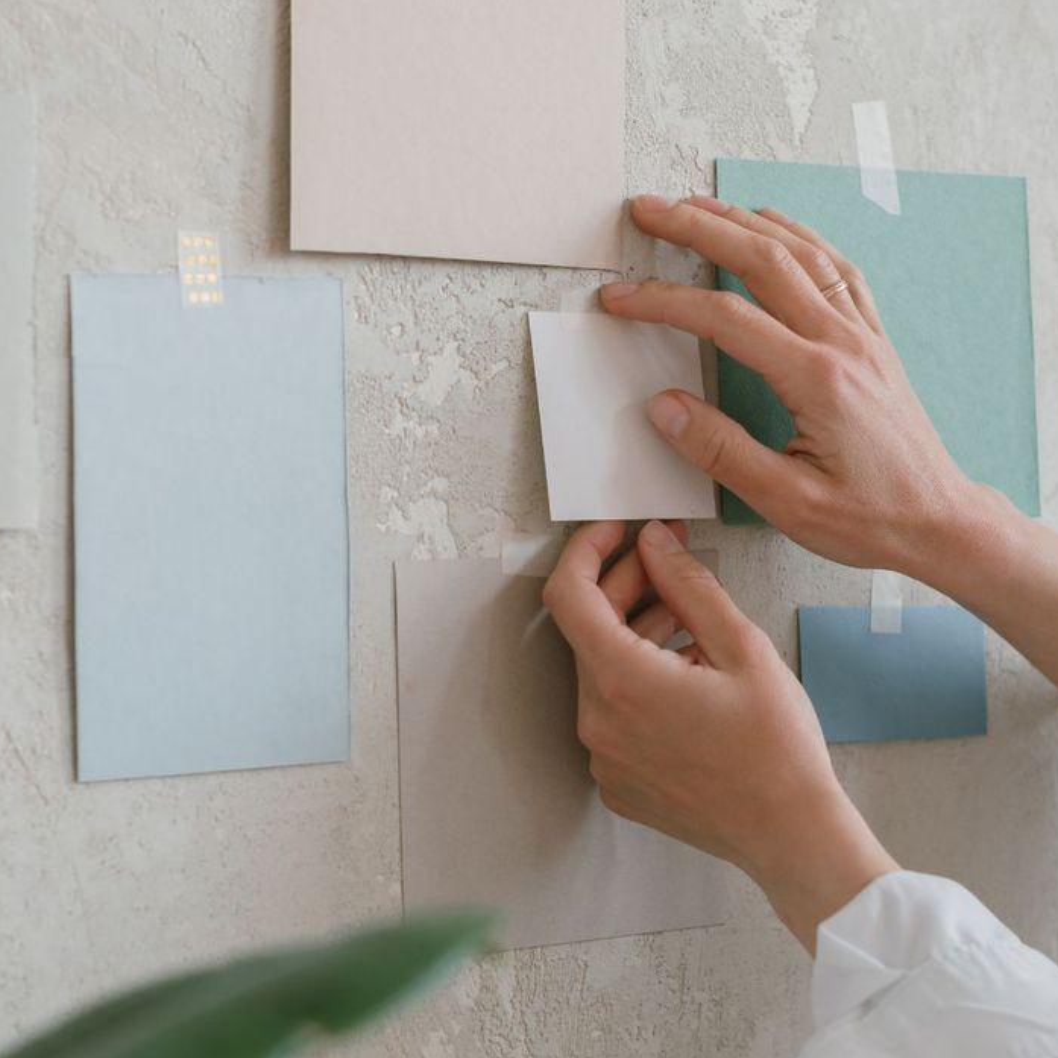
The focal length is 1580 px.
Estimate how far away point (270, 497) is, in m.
0.566
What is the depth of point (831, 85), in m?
0.653
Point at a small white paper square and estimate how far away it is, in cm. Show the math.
Position in the image: (614, 418)
Edges: (585, 313), (641, 518)
Apparent size = √((641 − 585)² + (518 − 313)²) = 213 px
True size ≈ 8.1 cm
Depth = focal length × true size ÷ apparent size = 1580 × 8.1 ÷ 213 = 60.1 cm
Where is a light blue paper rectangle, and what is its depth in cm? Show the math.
Position in the image: (207, 525)
Edges: (211, 770), (226, 280)
Apparent size = √((226 − 211)² + (770 − 280)²) = 490 px
True size ≈ 17.3 cm
Depth = focal length × true size ÷ apparent size = 1580 × 17.3 ÷ 490 = 55.8 cm
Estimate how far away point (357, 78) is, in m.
0.573
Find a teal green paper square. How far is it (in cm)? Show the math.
Position in the image: (919, 305)
Edges: (787, 161), (1035, 515)
Apparent size = √((1035 − 787)² + (515 − 161)²) = 432 px
True size ≈ 18.1 cm
Depth = focal length × true size ÷ apparent size = 1580 × 18.1 ÷ 432 = 66.2 cm
